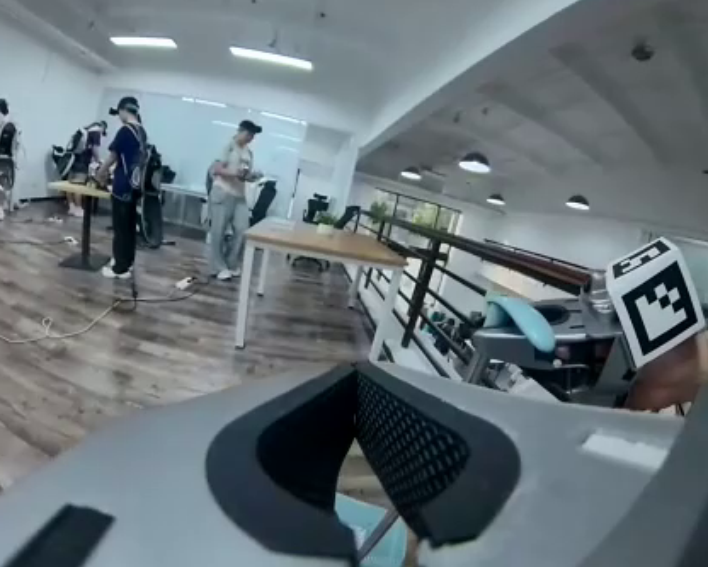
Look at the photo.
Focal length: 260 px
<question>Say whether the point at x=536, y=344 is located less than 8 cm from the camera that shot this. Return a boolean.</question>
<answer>False</answer>
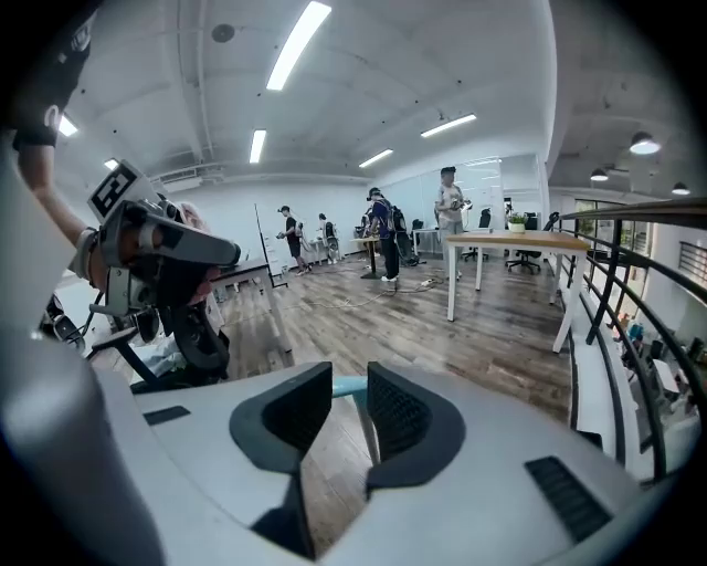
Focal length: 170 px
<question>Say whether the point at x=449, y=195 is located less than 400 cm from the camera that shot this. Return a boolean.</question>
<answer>True</answer>
